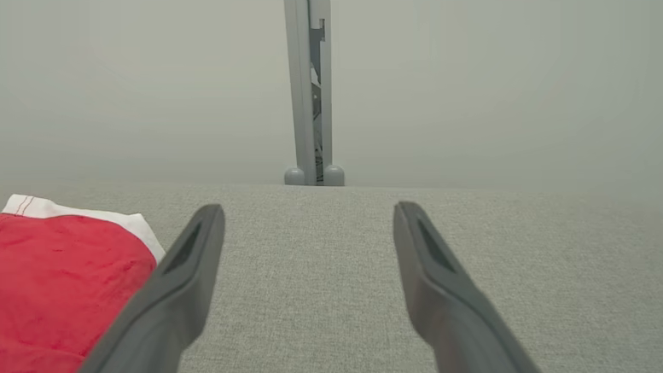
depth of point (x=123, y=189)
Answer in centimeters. 48.6 cm from the camera.
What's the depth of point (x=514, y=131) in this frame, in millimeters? It's 733 mm away.
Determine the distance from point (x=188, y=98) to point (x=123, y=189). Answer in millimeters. Around 291 mm.
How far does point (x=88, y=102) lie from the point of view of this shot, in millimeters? 741 mm.
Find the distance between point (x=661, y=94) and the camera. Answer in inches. I'd estimate 26.9 in.
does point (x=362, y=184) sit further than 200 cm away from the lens No
